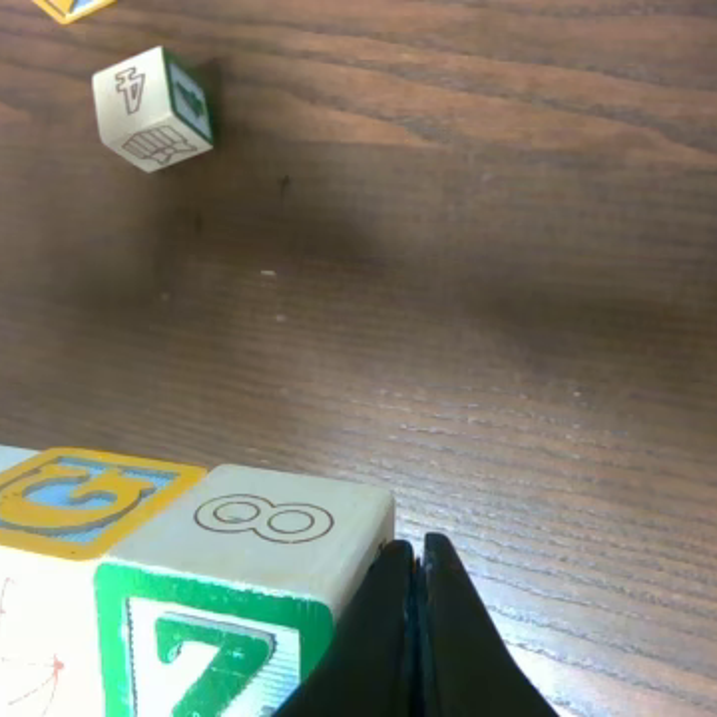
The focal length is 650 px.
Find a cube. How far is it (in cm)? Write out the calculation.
Position in the image: (150, 96)
Edges: (100, 131), (202, 90)
Span in the image = √((202 - 100)² + (131 - 90)²) = 110 px
Physical span ≈ 4.1 cm
Distance = focal length · physical span / span in the image = 650 · 4.1 / 110 = 24.2 cm
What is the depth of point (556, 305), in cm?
20.9
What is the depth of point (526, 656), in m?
0.20
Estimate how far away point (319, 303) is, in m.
0.23
